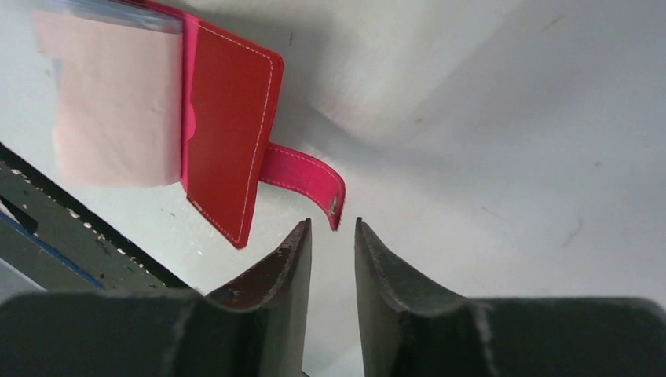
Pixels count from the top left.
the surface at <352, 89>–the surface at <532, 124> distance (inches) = 3.5
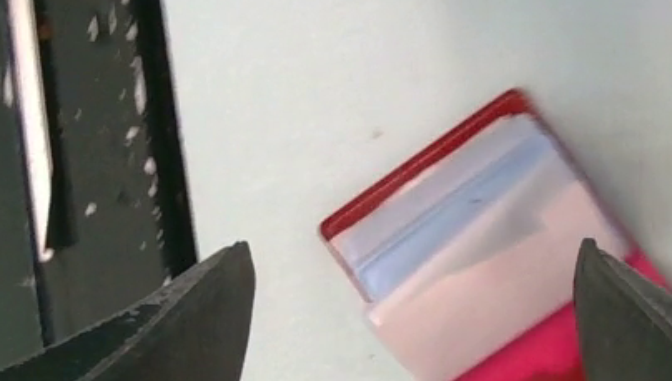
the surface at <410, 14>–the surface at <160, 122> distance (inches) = 4.8
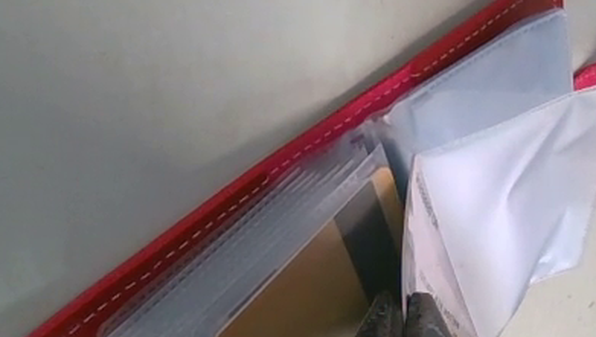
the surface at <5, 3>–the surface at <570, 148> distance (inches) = 5.6
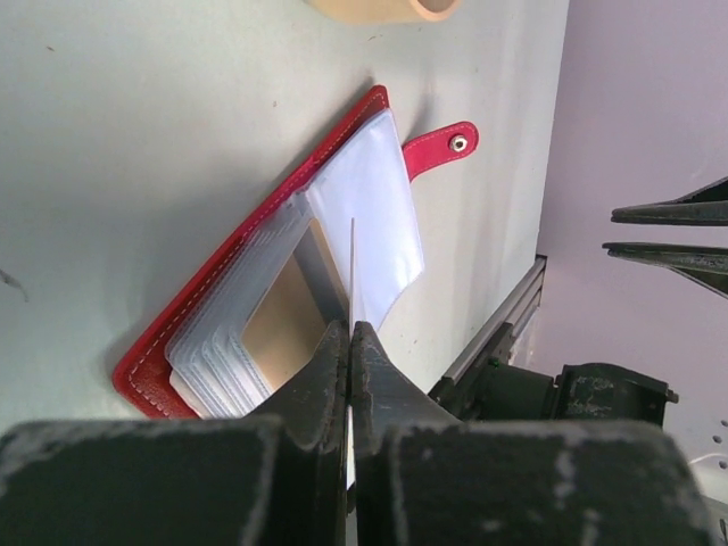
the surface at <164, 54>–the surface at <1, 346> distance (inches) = 3.1
